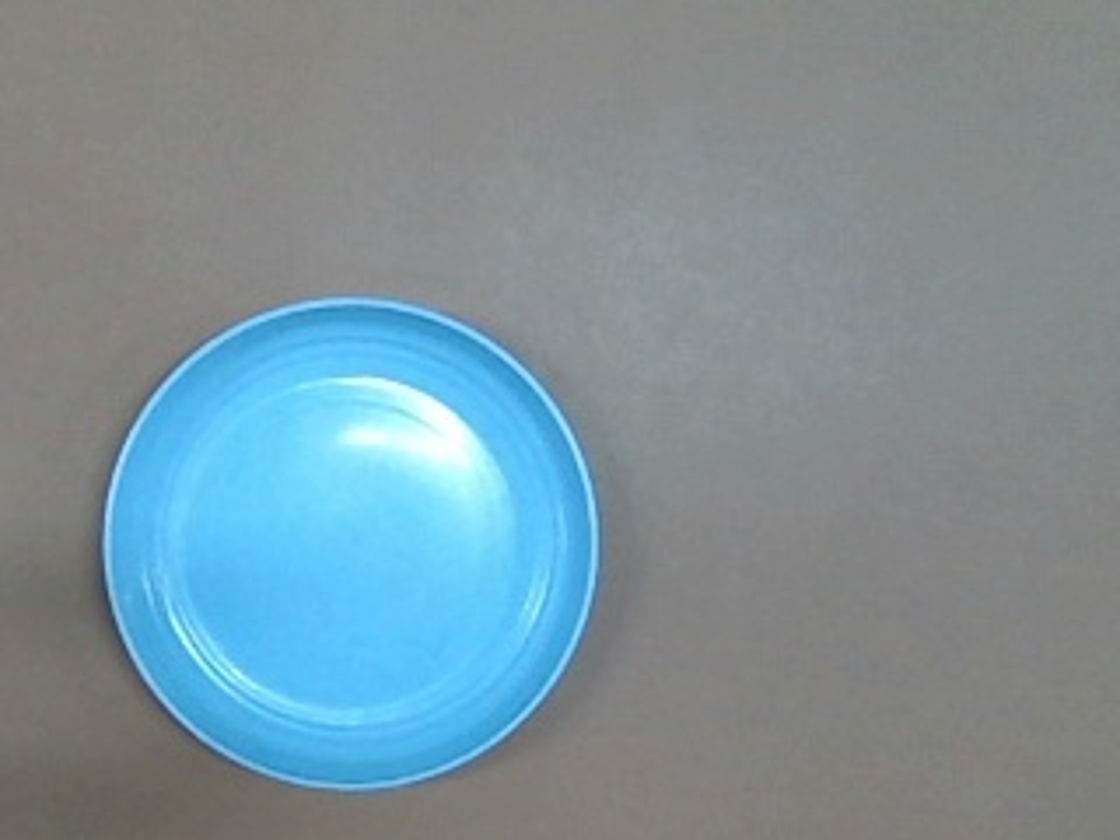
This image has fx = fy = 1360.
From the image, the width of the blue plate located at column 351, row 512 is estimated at 0.197m.
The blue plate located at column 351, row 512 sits 0.557m from the camera.
